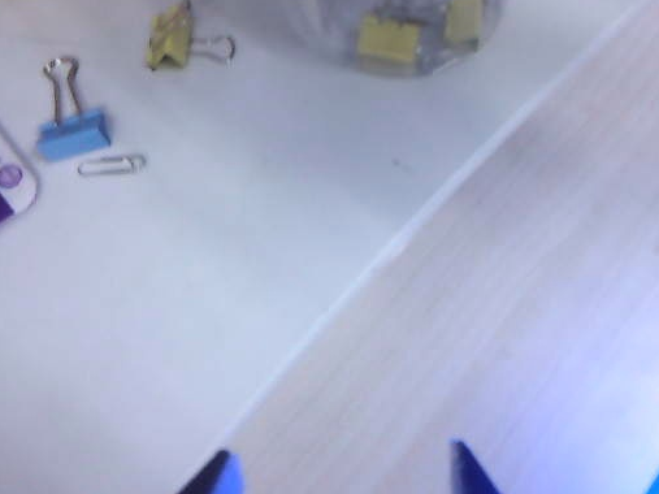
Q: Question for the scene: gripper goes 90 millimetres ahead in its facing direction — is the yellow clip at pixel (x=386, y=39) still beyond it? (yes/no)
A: Yes
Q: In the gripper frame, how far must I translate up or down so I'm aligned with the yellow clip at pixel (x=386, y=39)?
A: Move the gripper 24 millimetres up.
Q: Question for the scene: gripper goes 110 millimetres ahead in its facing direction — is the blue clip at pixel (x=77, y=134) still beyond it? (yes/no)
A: Yes
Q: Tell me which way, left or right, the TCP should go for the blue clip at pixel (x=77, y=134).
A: Left, I think.
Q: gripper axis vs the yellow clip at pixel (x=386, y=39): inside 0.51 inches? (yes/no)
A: No
